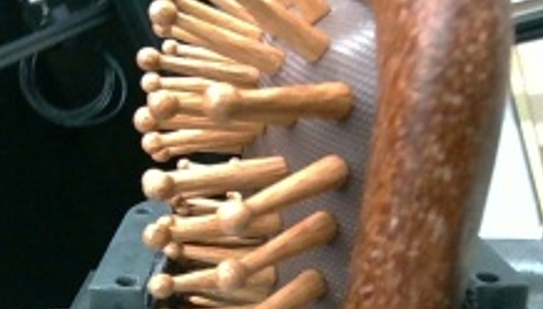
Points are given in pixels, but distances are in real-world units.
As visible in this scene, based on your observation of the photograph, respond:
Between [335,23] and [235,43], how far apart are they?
0.02 meters

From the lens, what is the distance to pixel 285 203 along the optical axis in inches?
2.84

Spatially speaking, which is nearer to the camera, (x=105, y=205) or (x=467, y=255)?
(x=467, y=255)

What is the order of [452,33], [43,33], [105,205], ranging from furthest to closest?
1. [105,205]
2. [43,33]
3. [452,33]

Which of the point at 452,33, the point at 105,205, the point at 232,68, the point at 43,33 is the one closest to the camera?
the point at 452,33

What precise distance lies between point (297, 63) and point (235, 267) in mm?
31

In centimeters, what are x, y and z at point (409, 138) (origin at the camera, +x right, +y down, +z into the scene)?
(1.4, -0.2, 5.8)

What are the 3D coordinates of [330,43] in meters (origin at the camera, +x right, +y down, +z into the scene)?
(0.008, -0.015, 0.077)

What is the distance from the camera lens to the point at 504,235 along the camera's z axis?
1.47m

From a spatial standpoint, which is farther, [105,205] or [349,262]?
[105,205]

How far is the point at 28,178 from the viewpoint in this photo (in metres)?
1.27

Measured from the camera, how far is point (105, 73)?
4.764 feet

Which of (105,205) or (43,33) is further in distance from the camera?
(105,205)

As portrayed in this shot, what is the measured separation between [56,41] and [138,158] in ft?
1.22

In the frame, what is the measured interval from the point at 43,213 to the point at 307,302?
133.9 cm

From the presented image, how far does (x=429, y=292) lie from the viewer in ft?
0.20

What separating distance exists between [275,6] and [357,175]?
0.03 m

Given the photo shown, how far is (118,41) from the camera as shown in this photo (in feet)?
4.70

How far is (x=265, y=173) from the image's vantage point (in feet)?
0.26

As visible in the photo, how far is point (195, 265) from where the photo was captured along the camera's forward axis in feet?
0.28

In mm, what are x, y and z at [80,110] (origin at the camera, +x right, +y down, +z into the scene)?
(-491, -111, 1378)

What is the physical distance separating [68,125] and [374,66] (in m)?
1.39

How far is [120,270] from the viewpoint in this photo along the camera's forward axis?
0.271 feet
